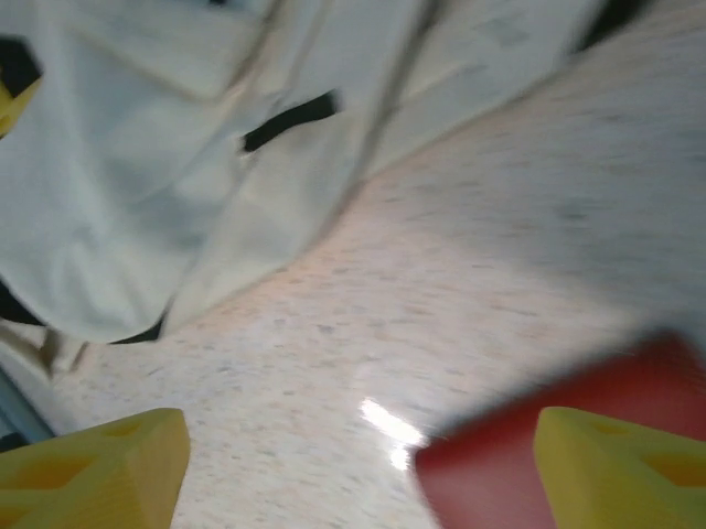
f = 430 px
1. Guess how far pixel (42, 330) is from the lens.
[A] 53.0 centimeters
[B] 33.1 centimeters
B
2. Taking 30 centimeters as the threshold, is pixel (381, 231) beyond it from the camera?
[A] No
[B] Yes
A
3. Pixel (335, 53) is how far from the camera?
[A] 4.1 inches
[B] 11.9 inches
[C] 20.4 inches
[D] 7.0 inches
D
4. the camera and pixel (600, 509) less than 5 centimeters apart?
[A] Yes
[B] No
B
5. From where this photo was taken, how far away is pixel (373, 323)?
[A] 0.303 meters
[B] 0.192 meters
B
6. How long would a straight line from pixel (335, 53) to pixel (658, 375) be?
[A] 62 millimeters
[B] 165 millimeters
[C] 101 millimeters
B
